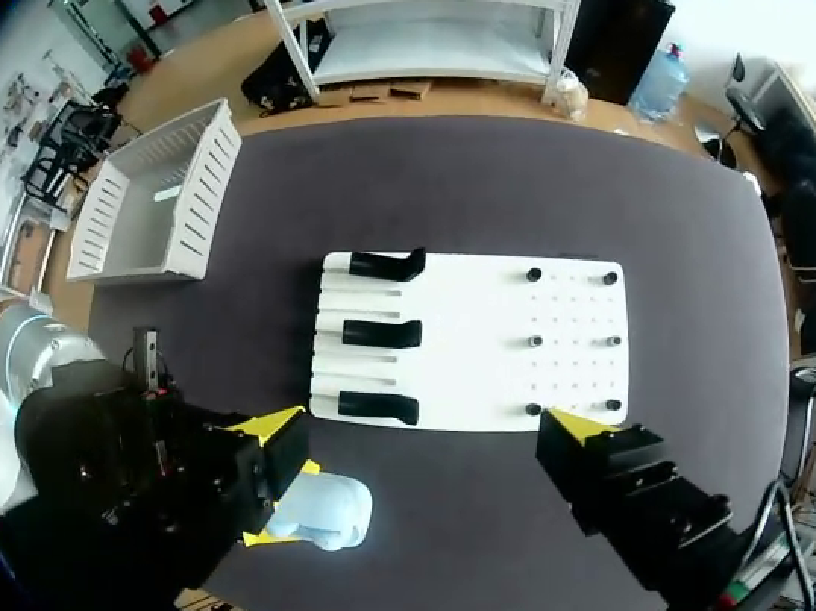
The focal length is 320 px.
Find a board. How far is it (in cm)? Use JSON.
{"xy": [467, 346], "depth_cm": 27.5}
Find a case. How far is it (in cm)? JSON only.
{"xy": [326, 514], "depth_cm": 9.0}
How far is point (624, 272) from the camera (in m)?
0.290
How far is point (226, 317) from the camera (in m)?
0.299
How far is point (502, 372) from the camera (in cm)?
26.9
